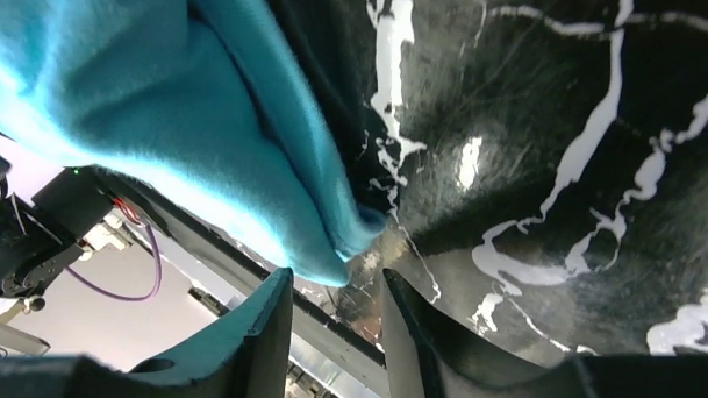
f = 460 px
In the left-right direction, how far is the blue cloth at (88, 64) from the fingers? (Unit: cm)
=> left by 4.3 cm
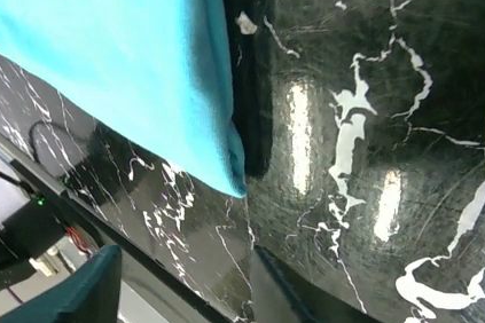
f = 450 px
In the left-right direction, how far is the blue cloth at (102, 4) from the fingers? (Unit: cm)
=> left by 2.7 cm
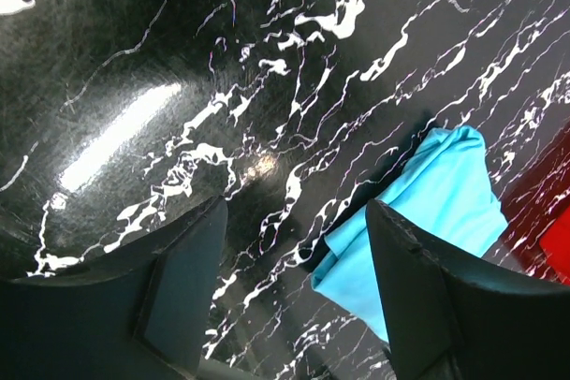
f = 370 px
In the left-right direction, how far is the blue cloth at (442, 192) from the fingers? (Unit: cm)
=> right by 14.1 cm
